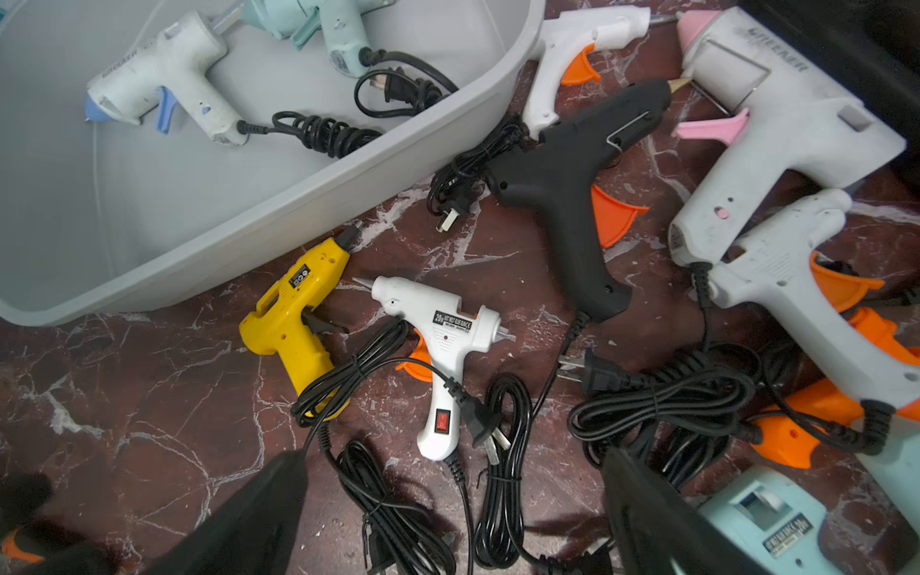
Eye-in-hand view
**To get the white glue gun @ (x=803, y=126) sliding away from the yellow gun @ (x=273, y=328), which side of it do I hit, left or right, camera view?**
left

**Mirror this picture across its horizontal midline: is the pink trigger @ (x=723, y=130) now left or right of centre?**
right

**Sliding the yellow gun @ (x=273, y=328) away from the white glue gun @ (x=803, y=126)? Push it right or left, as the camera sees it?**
left

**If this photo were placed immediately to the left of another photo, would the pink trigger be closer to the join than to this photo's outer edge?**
yes

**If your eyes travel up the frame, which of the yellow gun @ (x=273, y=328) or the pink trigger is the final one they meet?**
the pink trigger

